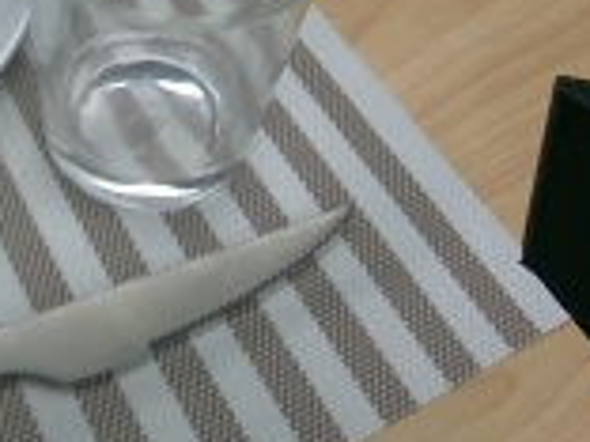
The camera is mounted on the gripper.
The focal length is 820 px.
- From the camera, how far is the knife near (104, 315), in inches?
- 8.4 inches
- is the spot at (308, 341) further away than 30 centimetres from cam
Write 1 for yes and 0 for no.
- 0
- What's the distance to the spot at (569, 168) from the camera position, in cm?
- 10.0 centimetres
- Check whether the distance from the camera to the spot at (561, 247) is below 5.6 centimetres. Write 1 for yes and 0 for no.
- 0
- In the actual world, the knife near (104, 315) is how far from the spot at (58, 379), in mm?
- 20 millimetres
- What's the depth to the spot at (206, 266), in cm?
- 22.8 centimetres
